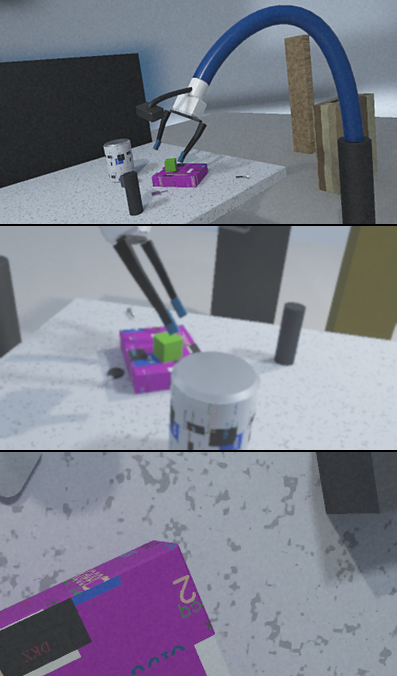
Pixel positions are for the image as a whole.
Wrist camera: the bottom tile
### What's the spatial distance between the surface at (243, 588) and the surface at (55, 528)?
2.5 in.

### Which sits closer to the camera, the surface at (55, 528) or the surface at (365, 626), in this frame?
The surface at (55, 528).

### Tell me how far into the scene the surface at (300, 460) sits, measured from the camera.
8.1 in.

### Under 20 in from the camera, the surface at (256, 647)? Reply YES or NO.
YES.

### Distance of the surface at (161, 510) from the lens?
7.5 in.

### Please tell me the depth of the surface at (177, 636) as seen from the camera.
6.5 in.

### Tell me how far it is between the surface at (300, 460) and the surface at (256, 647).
2.5 in.

